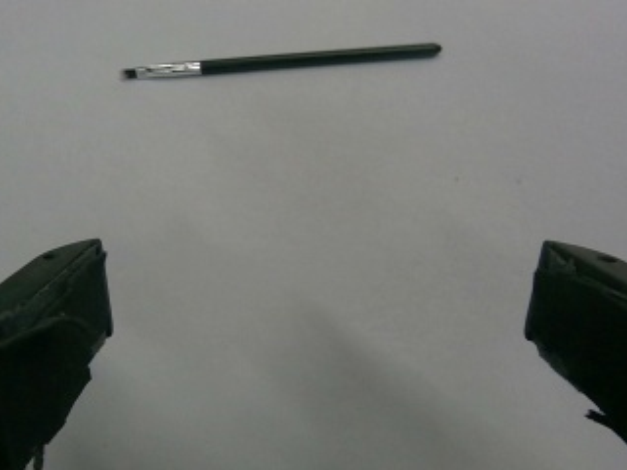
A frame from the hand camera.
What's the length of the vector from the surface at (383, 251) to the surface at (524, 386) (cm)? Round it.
7

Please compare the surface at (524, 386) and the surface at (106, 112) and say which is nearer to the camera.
surface at (524, 386)

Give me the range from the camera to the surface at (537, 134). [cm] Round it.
20

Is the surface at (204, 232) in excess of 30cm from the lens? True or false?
false

